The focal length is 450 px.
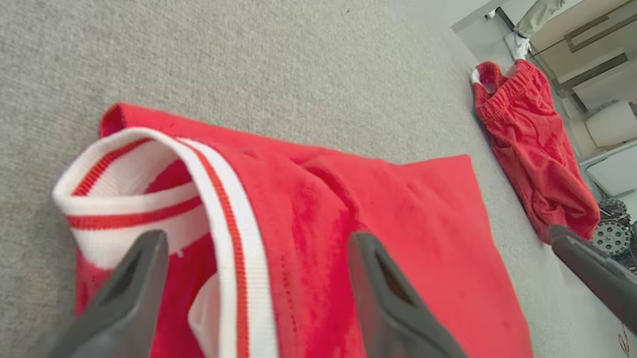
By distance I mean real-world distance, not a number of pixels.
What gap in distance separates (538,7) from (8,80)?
2923 mm

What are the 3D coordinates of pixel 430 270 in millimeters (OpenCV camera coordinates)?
(45, 38, 191)

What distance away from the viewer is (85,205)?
3.78 inches

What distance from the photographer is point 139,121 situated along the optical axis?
0.394 ft

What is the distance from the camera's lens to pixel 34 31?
0.381ft

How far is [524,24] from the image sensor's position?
2666 mm

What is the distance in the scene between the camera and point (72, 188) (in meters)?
0.096

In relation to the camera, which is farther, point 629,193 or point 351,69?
point 629,193

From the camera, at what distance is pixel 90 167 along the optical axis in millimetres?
100

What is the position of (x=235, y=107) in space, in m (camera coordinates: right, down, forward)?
(-0.031, -0.027, 0.169)

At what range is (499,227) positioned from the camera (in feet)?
1.202

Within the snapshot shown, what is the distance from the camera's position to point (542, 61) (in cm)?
338.0

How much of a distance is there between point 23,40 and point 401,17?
0.996 feet

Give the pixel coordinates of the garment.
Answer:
(318, 297)

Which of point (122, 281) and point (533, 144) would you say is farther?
point (533, 144)

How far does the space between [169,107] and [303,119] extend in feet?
0.228

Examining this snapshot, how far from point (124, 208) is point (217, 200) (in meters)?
0.023

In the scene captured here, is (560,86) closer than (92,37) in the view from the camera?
No
